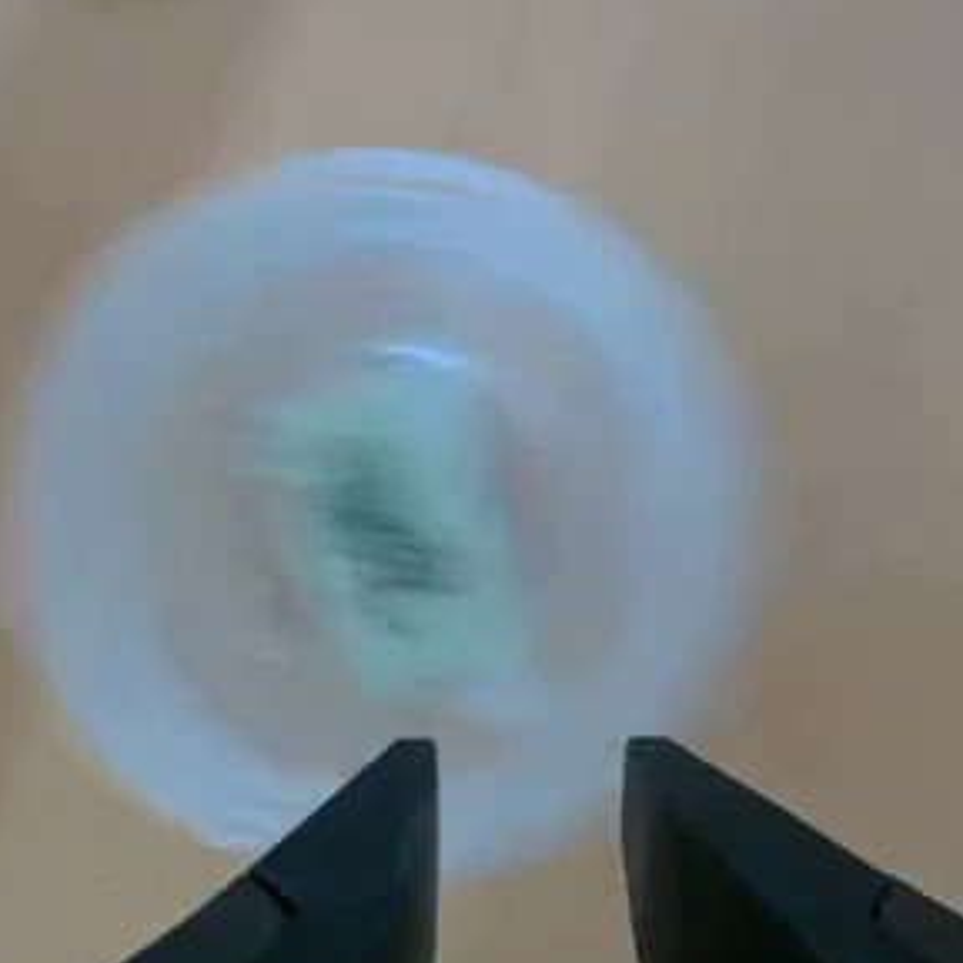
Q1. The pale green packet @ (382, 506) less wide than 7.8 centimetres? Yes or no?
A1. yes

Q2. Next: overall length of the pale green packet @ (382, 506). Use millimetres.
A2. approximately 54 millimetres

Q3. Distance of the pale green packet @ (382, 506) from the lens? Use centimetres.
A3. approximately 18.3 centimetres

